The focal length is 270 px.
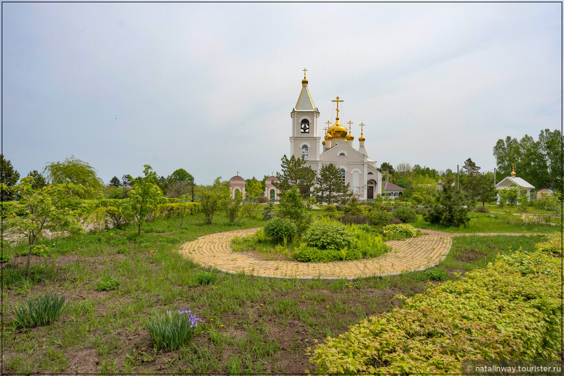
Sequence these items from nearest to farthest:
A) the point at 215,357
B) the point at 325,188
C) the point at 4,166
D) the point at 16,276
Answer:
the point at 215,357
the point at 16,276
the point at 325,188
the point at 4,166

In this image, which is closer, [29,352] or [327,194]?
[29,352]

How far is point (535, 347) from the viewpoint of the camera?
2.55m

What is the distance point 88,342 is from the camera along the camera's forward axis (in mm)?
3252

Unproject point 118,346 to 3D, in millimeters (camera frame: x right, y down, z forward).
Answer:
(-1947, 1885, 3191)

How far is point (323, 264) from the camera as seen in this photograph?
22.4 ft

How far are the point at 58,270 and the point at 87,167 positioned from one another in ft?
42.9

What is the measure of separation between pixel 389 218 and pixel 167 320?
11.3 meters

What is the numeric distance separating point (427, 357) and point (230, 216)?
12117 mm

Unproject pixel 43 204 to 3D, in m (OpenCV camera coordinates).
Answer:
(-4.58, 0.32, 5.16)

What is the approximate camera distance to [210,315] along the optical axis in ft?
12.9

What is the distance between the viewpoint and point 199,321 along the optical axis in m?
3.67

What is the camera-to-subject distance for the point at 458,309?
10.8ft

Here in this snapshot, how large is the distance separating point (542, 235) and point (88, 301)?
47.1ft

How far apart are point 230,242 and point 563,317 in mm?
8124

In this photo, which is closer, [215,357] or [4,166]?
[215,357]

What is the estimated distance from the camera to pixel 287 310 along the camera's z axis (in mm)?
4117

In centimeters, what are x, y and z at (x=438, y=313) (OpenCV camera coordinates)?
(178, 143, 306)

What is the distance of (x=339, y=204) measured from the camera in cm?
2278

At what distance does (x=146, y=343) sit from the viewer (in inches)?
128

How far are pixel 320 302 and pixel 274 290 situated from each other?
3.06 ft

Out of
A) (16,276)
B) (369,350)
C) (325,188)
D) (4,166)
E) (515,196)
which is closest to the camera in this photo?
(369,350)

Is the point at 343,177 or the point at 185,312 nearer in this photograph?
the point at 185,312
